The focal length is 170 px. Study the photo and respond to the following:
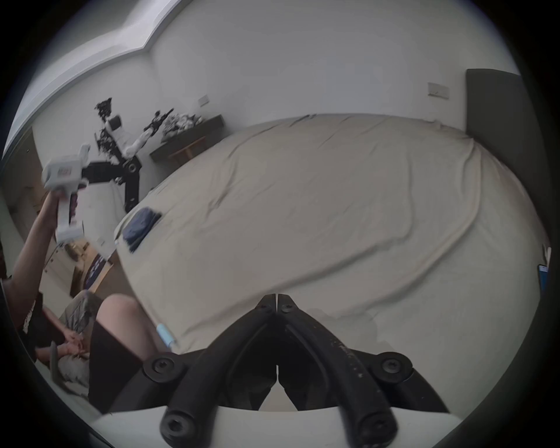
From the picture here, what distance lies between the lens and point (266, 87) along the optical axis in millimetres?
1105

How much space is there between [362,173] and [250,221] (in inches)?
12.14

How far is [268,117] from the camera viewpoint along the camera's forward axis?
1.317 meters

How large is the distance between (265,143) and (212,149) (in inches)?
21.71

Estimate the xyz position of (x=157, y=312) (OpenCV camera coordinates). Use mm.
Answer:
(-241, 173, 237)

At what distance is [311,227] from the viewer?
30.0cm

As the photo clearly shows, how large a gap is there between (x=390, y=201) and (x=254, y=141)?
2.773 feet

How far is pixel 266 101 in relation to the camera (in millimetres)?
1210

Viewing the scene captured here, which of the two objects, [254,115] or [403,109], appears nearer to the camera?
[403,109]

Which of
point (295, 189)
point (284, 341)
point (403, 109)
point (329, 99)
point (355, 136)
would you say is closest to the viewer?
point (284, 341)

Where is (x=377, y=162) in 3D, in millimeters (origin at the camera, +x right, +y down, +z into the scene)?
(284, -179, 409)

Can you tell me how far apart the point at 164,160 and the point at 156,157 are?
26.3 centimetres

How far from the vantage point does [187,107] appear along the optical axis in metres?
1.548

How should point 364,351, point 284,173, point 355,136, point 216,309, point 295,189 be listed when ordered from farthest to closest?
point 355,136
point 284,173
point 295,189
point 216,309
point 364,351

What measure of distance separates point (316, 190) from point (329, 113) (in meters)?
1.091

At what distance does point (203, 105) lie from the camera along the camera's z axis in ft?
4.785

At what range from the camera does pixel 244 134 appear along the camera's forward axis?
1.192 metres

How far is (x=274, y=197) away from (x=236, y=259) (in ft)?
0.604

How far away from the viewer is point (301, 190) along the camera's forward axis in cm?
39.4

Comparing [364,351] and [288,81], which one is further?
[288,81]

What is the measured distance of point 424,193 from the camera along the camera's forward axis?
10.87 inches

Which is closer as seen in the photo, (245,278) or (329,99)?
(245,278)

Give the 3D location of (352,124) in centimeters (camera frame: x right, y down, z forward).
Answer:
(40.7, -56.1, 76.0)
